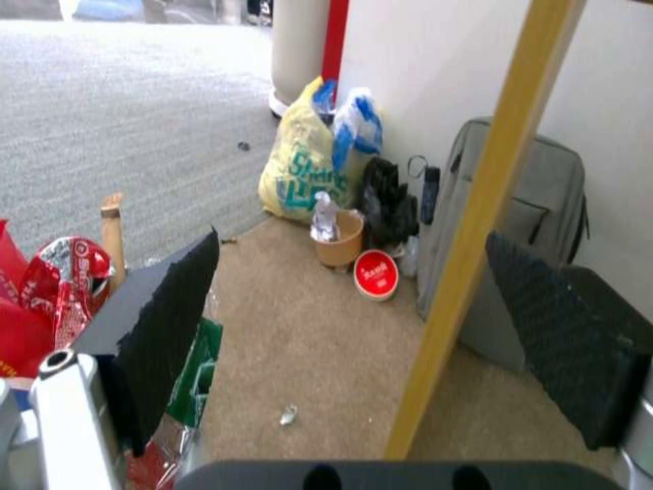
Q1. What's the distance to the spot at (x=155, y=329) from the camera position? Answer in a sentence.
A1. The depth of the spot at (x=155, y=329) is 84 millimetres.

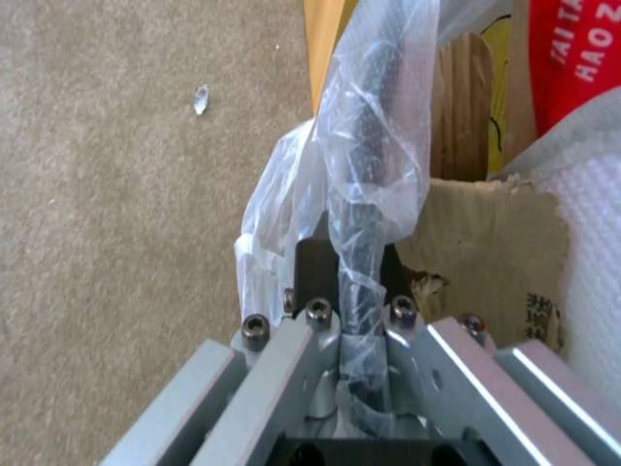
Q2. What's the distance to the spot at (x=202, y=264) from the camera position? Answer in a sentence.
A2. The depth of the spot at (x=202, y=264) is 372 millimetres.

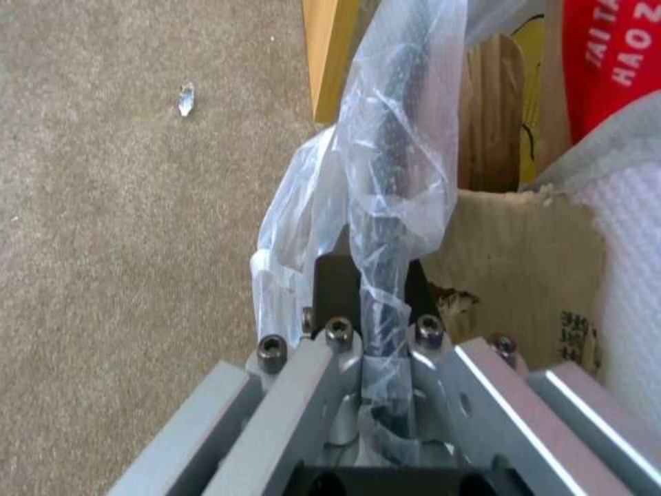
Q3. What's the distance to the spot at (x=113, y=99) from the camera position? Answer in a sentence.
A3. The depth of the spot at (x=113, y=99) is 404 millimetres.

